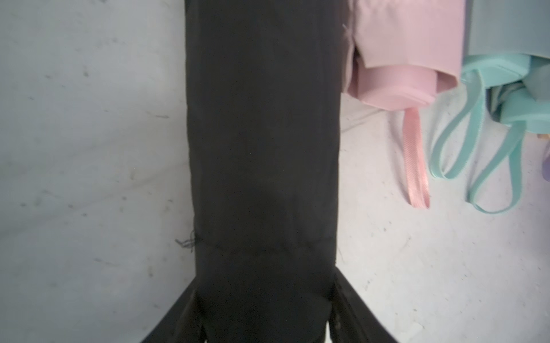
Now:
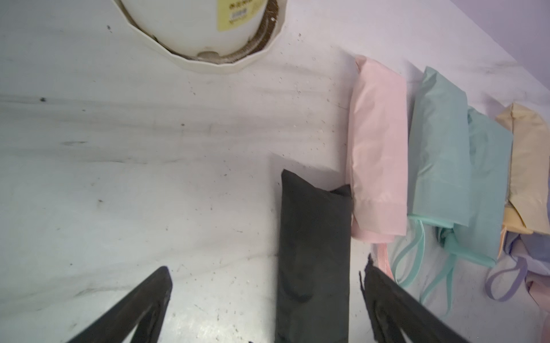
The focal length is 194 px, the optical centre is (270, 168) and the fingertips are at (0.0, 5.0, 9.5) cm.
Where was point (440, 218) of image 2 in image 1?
[517, 53]
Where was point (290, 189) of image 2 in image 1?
out of view
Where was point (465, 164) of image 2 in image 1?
out of view
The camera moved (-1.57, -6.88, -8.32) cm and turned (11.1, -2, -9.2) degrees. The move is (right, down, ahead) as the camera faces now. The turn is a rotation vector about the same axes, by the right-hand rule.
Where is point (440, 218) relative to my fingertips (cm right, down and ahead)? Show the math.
Same point in image 1: (517, 53)
Lens distortion: small
Corrected for the turn = (517, 53) rotated by (-11.1, 2, 9.2) degrees = (529, 134)
Parallax in x = 529 - 440 = 89 px
Pixels from centre = 529 - 270 = 259 px
Depth = (focal length * move right - pixels from centre * move ahead) / parallax = (194 * (-1.57) - 259 * (-8.32)) / 89 = (-304.58 - (-2154.88)) / 89 = 1850.3 / 89 = 20.8 cm
Right of the camera: about 18.3 cm
Down from the camera: about 5.0 cm
From the fingertips = (right, down, depth) - fingertips = (18.3, 5.0, 20.8) - (0.0, 5.0, 9.5) = (18.3, 0.0, 11.3) cm
If I closed now, would that point be between the fingertips? no
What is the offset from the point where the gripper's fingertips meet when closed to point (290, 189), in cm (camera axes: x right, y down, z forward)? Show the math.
Same point in image 1: out of view, so can't triangulate
Depth by eye: about 17.0 cm
Right of the camera = (x - centre x) * depth / focal length = (290 - 270) * 17.0 / 194 = 1.8 cm
Down from the camera = (y - centre y) * depth / focal length = (189 - 168) * 17.0 / 194 = 1.8 cm
From the fingertips = (right, down, depth) - fingertips = (1.8, 1.8, 17.0) - (0.0, 5.0, 9.5) = (1.8, -3.2, 7.5) cm
If I closed now, would that point be between the fingertips? no
